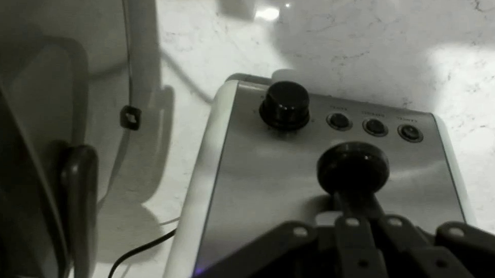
Input: Say the depth of the black lever. Answer in a sentence.
Output: The camera sees the black lever at a depth of 6.4in.
Input: Compared to 0.58in, is the dial wider?
Output: Yep
Input: What's the straight distance from the dial at (286, 105) over to the black lever at (353, 165)? Answer in a sentence.
Output: The estimated distance from the black lever to the dial is 2.4in.
